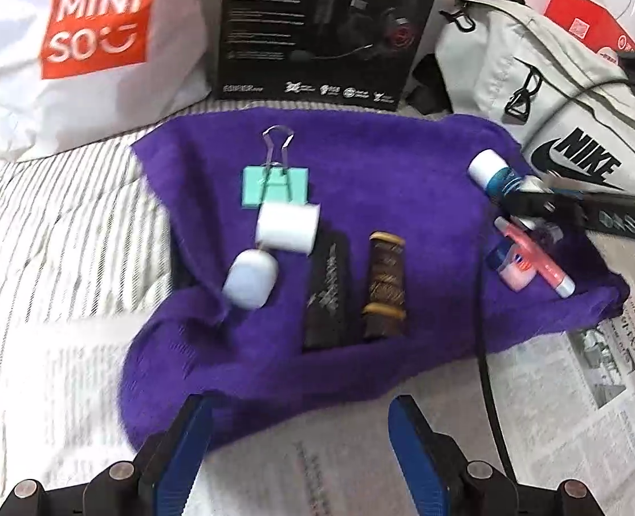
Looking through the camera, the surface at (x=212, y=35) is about 28.6 centimeters away.
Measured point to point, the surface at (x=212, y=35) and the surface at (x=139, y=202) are 19.4 centimeters apart.
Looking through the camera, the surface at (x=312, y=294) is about 18.0 centimeters away.
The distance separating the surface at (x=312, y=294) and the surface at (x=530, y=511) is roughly 14.2 centimeters.
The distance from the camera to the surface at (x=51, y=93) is 19.6 centimeters.
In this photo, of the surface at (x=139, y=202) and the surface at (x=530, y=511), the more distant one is the surface at (x=139, y=202).
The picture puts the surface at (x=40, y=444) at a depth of 11.0 centimeters.
